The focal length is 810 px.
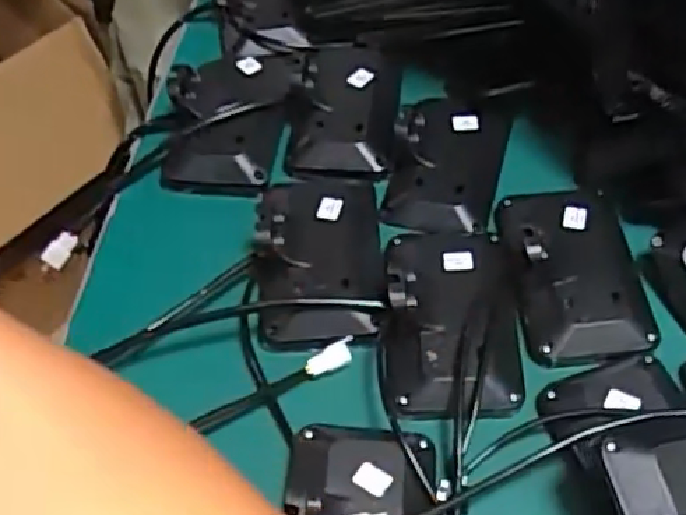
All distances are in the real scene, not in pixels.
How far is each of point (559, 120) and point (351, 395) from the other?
0.990 ft

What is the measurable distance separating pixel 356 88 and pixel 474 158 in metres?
0.133

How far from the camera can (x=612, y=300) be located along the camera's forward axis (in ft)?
1.890

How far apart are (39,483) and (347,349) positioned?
331 millimetres

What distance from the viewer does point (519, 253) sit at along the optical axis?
609 millimetres

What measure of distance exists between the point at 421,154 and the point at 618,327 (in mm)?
226

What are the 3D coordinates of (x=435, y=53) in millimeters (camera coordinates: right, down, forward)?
(86, -184, 770)

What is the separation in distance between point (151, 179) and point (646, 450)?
0.467 meters

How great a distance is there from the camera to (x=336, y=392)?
0.606 metres

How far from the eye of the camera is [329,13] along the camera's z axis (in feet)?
2.669

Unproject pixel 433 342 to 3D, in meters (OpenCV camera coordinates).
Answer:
(0.063, 0.060, 0.559)

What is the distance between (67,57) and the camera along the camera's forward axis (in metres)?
1.466

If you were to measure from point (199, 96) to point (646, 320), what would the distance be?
41.7 centimetres

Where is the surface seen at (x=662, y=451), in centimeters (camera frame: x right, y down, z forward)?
(18.0, 10.9, 43.8)

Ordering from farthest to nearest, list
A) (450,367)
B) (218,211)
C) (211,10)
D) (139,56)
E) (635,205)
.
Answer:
(139,56) > (211,10) > (218,211) > (635,205) > (450,367)

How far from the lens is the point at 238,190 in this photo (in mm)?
705

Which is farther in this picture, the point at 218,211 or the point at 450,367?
the point at 218,211

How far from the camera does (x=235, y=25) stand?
0.836 metres

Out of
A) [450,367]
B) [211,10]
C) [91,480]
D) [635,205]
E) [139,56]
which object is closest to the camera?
[91,480]

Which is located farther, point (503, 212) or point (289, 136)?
point (289, 136)

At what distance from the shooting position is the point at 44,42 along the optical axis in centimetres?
145.0

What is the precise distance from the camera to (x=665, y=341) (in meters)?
0.569

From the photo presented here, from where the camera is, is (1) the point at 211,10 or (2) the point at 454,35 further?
(1) the point at 211,10
